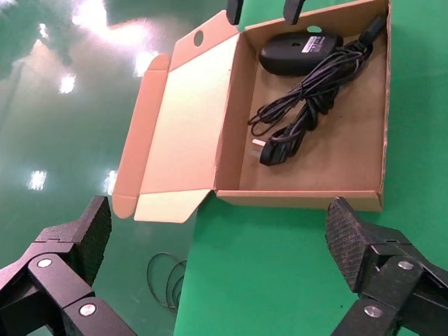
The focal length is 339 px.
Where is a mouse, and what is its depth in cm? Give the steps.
Location: (298, 53)
Edges: (299, 76), (301, 31)
Size in the image = sqrt((301 - 299)**2 + (76 - 31)**2) = 45 px
Real size ~ 5.7 cm
Depth = focal length * real size / size in the image = 339 * 5.7 / 45 = 42.9 cm
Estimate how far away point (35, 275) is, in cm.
10.3
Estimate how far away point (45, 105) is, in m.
2.030
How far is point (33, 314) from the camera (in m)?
0.105
